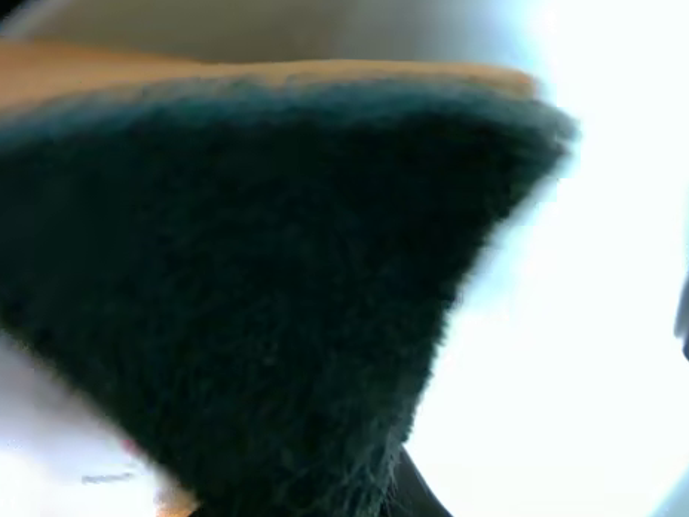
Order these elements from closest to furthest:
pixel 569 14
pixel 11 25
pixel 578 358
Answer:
1. pixel 11 25
2. pixel 569 14
3. pixel 578 358

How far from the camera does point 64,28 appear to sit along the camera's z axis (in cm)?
6.6

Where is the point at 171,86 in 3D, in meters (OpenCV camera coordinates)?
(-0.025, -0.025, 0.069)

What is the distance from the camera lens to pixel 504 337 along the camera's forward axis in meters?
0.106

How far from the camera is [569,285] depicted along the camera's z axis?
0.341 ft

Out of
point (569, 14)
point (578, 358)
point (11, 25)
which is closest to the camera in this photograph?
point (11, 25)

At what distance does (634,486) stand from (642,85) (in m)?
0.099

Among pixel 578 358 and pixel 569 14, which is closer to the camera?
pixel 569 14

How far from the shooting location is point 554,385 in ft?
0.368

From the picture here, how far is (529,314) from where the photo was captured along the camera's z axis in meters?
0.105

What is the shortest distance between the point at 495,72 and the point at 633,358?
7.4 centimetres

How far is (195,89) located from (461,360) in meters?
0.075

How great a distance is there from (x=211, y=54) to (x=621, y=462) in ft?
0.432

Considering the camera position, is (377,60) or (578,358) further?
(578,358)

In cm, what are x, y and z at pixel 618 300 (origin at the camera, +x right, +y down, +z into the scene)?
(6.0, 0.9, 10.7)

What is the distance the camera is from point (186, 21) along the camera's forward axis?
6.9 centimetres

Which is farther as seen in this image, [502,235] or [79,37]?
[502,235]

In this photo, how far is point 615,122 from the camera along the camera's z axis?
9.4 centimetres

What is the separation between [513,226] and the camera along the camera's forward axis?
9.7 cm

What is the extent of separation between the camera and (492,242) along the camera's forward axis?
3.82 inches

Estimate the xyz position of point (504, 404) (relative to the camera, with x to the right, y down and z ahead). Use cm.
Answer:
(3.6, 3.3, 11.2)

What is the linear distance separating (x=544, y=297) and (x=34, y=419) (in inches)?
4.13

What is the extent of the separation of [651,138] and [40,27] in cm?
10.9
